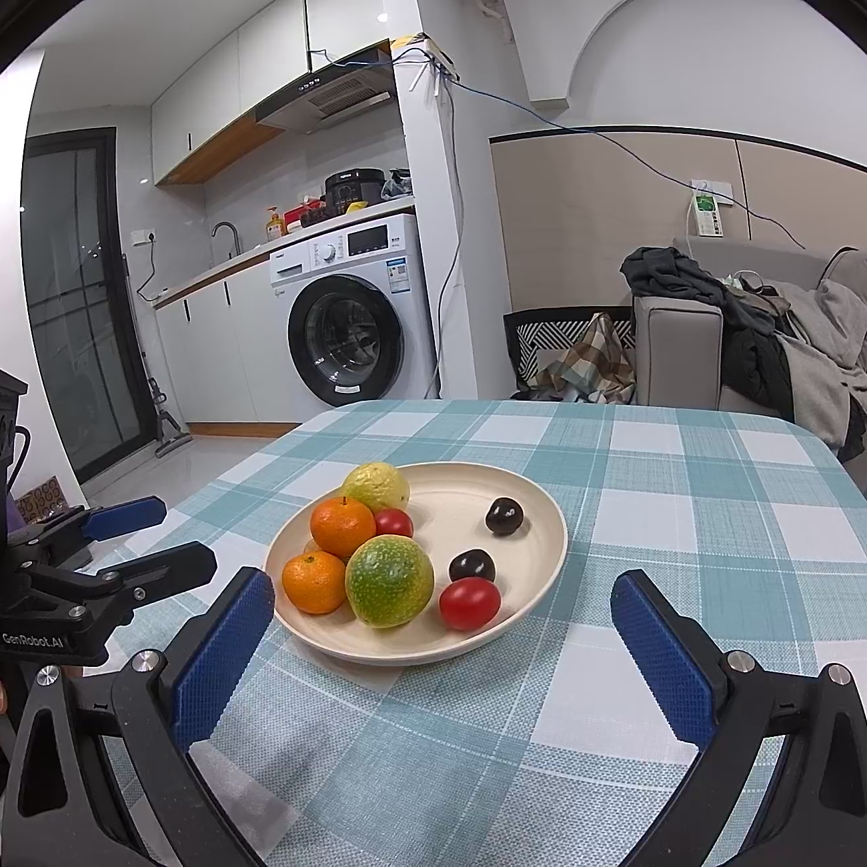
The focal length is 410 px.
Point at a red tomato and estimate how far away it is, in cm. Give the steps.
Pixel: (469, 603)
Edges: (444, 620), (495, 586)
Size in the image = sqrt((495 - 444)**2 + (620 - 586)**2) = 61 px
Actual size ~ 3.2 cm
Distance = focal length * actual size / size in the image = 410 * 3.2 / 61 = 21.5 cm
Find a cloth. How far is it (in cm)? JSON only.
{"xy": [532, 747], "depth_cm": 14.4}
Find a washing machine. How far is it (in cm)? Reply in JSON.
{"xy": [351, 293], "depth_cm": 123.6}
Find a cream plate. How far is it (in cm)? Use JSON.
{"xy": [451, 498], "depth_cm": 32.9}
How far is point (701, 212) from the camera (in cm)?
108.6
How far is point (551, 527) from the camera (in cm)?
25.4
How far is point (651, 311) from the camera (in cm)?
77.9
